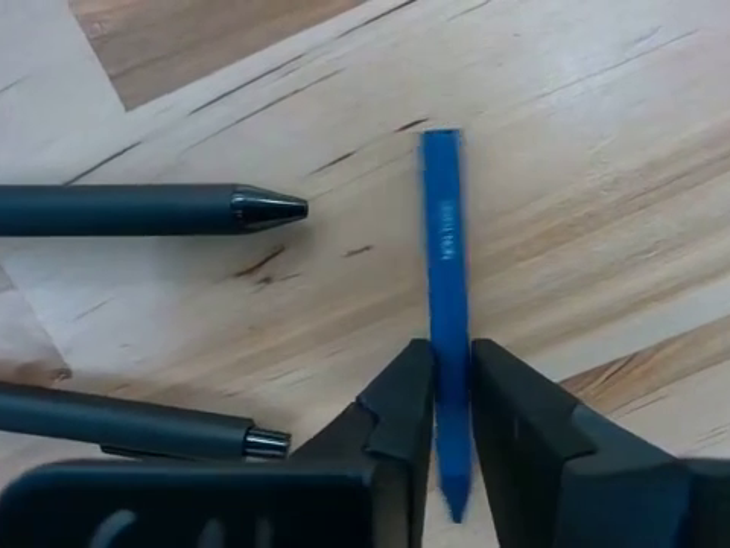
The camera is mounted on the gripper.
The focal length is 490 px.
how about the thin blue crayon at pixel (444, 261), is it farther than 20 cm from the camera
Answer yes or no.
No
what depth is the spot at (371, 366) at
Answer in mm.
109
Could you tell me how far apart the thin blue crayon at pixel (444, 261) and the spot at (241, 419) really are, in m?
0.057
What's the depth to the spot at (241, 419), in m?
0.111
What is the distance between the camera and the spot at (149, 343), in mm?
111
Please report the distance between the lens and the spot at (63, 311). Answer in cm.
11.1
